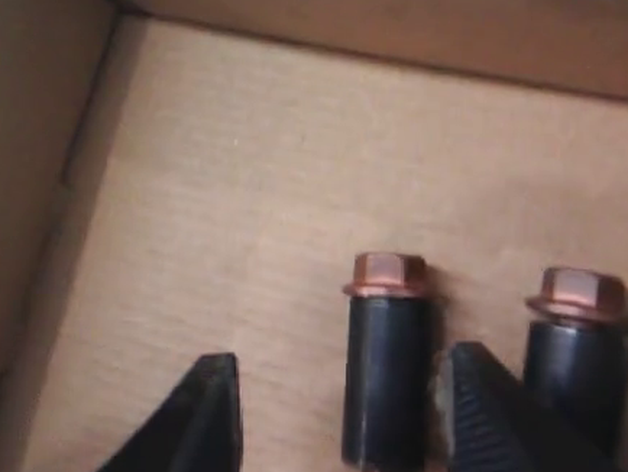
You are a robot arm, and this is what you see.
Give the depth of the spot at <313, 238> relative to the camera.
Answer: Somewhere near 18.0cm.
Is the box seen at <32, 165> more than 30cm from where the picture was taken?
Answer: no
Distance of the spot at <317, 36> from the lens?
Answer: Close to 17.8cm.
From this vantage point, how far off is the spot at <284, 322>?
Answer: Somewhere near 17.8cm.
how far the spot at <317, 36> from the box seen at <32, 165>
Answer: Approximately 7.8cm.
